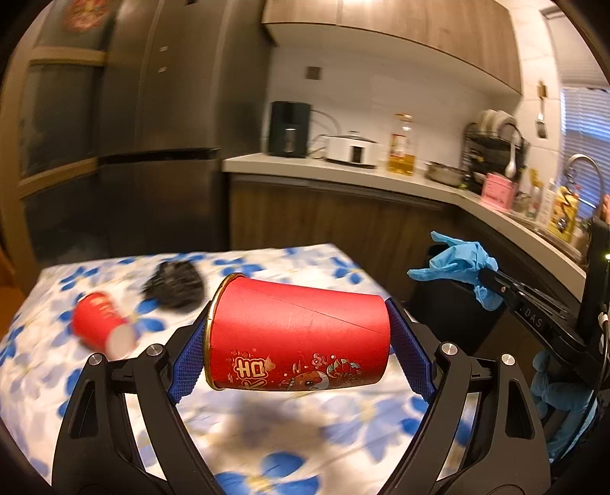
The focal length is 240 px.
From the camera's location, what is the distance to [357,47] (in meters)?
0.966

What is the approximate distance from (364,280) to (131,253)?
3.676ft

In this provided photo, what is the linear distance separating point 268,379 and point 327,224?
874 millimetres

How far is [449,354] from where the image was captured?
0.207 ft

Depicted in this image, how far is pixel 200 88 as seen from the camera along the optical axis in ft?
2.066

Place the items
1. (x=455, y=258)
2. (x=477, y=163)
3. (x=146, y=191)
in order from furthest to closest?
(x=477, y=163) → (x=146, y=191) → (x=455, y=258)

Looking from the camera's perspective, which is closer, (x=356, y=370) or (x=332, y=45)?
(x=356, y=370)

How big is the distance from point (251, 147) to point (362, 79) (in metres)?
0.801

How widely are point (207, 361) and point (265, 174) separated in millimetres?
862

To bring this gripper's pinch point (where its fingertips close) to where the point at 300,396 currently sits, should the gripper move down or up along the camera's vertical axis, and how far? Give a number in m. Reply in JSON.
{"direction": "down", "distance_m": 0.131}

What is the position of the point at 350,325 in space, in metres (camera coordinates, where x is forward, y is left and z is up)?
(0.097, -0.021, -0.037)

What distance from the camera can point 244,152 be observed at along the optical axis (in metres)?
1.056

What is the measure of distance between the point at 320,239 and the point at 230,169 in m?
0.468

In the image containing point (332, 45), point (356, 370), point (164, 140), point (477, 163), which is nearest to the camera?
point (356, 370)

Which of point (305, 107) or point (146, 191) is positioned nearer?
point (146, 191)

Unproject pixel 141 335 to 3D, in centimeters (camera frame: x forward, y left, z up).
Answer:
(23.9, 21.7, -12.6)

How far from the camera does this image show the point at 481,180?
1039 millimetres

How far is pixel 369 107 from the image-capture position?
1194mm

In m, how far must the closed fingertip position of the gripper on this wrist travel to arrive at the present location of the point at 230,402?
0.162

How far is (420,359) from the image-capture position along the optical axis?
0.221ft

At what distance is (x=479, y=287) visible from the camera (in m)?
0.188

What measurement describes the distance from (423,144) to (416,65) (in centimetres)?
54.6

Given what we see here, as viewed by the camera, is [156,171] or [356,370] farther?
[156,171]

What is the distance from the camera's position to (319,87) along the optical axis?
3.861 ft

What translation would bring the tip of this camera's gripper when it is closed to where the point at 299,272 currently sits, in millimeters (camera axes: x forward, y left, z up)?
(341, 6, -26)

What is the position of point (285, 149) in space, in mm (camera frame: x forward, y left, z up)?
(1080, 84, 460)

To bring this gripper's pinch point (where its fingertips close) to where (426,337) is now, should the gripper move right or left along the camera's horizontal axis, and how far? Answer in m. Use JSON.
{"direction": "right", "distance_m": 0.048}
